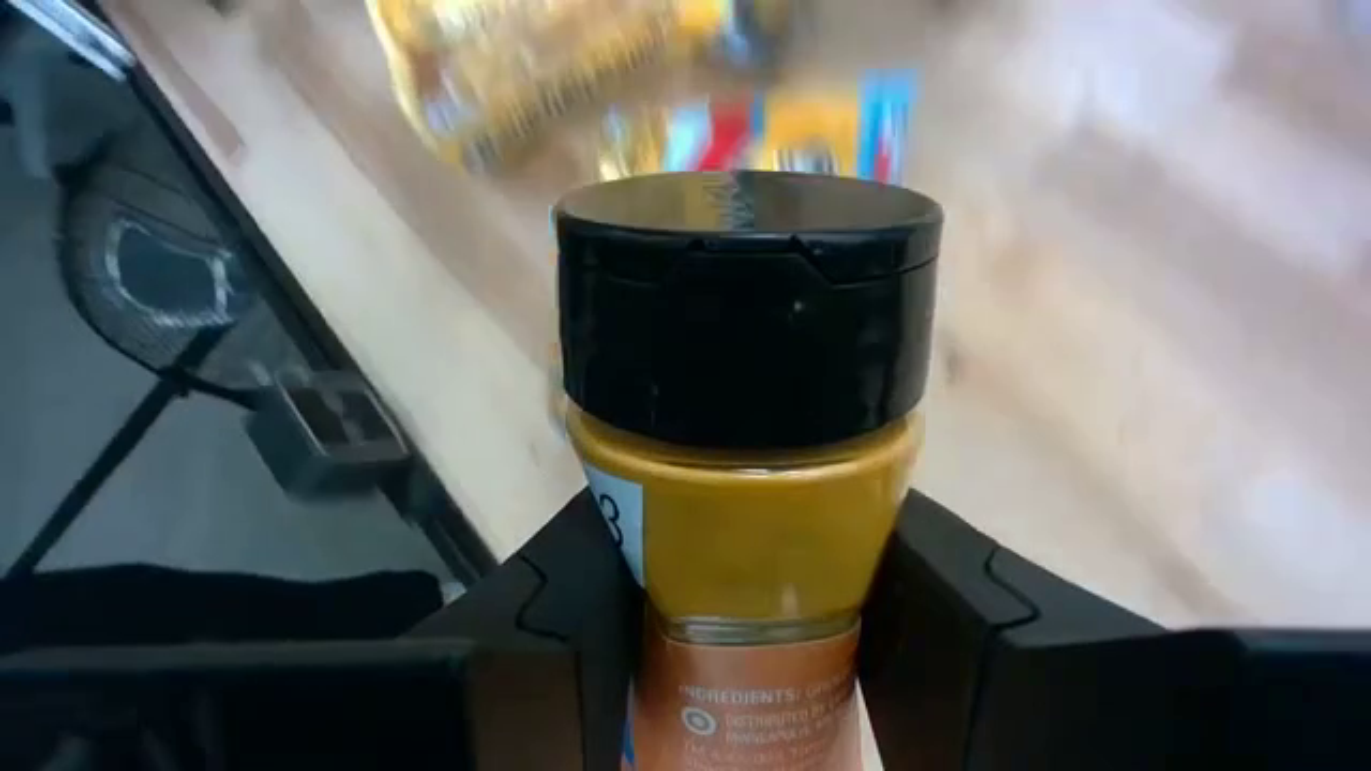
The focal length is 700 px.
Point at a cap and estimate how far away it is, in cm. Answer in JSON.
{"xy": [744, 277], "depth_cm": 6.2}
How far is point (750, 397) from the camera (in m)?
0.066
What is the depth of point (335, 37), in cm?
36.0
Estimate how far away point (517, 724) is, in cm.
4.6
